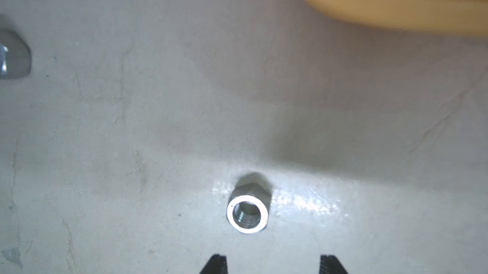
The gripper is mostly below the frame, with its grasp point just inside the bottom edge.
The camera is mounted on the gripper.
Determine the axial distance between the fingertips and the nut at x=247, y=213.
Around 4.4 centimetres to go.
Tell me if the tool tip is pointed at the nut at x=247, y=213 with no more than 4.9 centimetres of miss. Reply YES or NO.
YES
